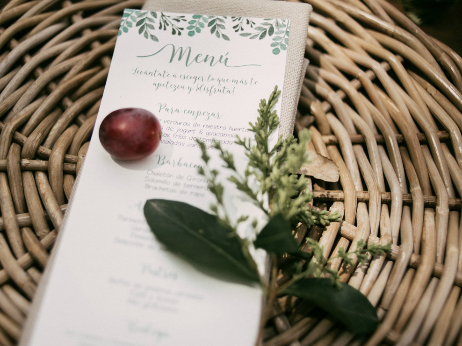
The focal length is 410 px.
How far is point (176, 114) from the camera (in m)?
0.238
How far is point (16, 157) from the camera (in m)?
0.236
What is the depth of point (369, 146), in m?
0.248
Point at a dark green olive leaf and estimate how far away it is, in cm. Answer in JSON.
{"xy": [199, 239], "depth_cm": 18.8}
